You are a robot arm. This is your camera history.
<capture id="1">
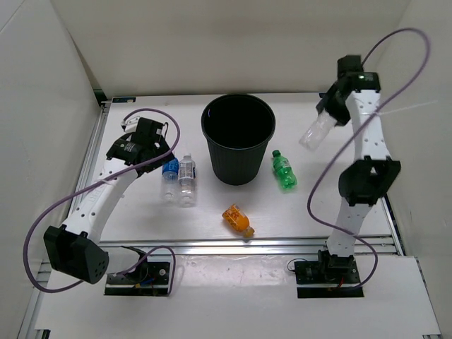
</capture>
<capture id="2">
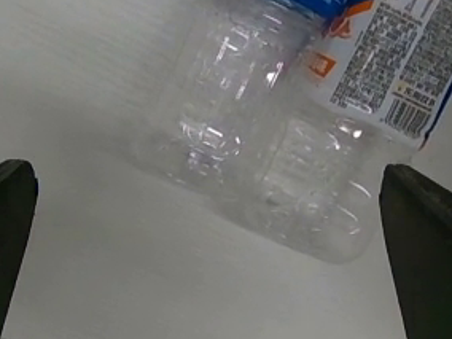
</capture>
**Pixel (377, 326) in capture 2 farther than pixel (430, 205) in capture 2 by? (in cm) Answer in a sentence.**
It's 27.2 cm farther away.

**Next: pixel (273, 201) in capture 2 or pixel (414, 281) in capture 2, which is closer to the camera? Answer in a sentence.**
It's pixel (414, 281) in capture 2.

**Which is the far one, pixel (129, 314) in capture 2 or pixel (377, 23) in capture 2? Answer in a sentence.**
The farther one is pixel (129, 314) in capture 2.

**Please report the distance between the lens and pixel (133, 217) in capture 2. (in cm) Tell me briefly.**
34.8 cm from the camera.

